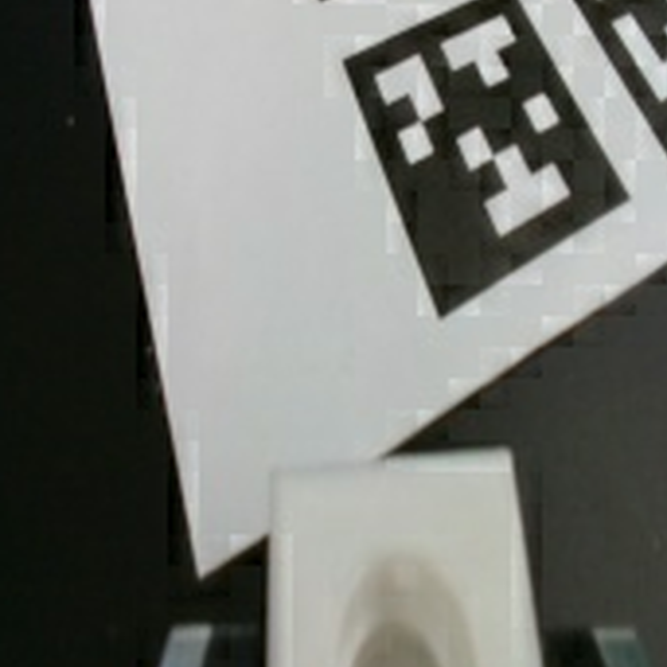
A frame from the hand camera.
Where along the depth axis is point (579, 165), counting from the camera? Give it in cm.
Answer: 13.7cm
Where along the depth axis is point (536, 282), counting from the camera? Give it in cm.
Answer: 12.5cm
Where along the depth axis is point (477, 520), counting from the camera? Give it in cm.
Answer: 6.7cm
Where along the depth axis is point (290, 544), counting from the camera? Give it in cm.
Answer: 6.8cm
